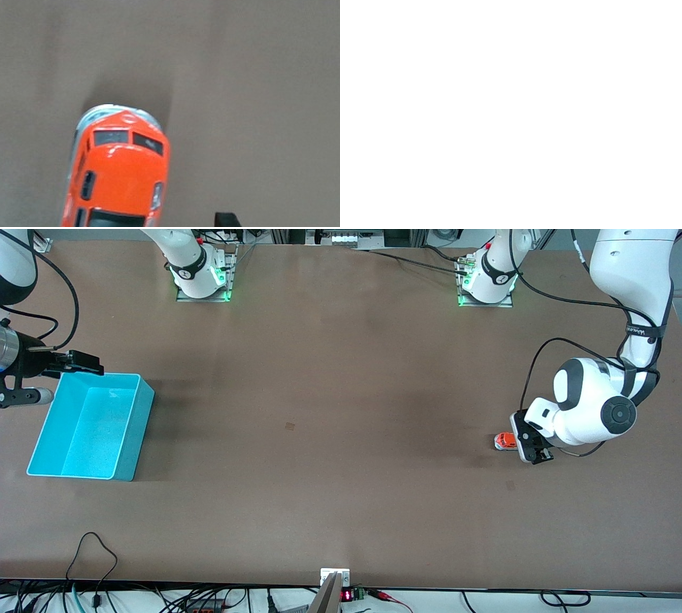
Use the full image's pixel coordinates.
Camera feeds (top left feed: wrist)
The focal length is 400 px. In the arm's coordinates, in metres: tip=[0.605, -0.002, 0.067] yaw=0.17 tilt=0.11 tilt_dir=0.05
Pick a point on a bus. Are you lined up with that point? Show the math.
Bus: at (112, 217)
Going straight down, the gripper lands at: (96, 201)
Error right in the picture ≈ 0.008 m
Error up in the picture ≈ -0.008 m
Picture right, in the arm's axes = (cos(yaw), sin(yaw)) = (cos(0.17), sin(0.17)) = (0.986, 0.169)
Picture up, in the arm's axes = (-sin(yaw), cos(yaw)) = (-0.169, 0.986)
Move = error right × picture right + error up × picture up = 0.008 × (0.986, 0.169) + (-0.008) × (-0.169, 0.986) = (0.009, -0.007) m
New position = tip + move = (0.605, -0.002) + (0.009, -0.007) = (0.614, -0.009) m
Length of the move = √(0.009² + (-0.007)²) = 0.011 m
Lined up (within 0.02 m)? 0.011 < 0.02, so yes
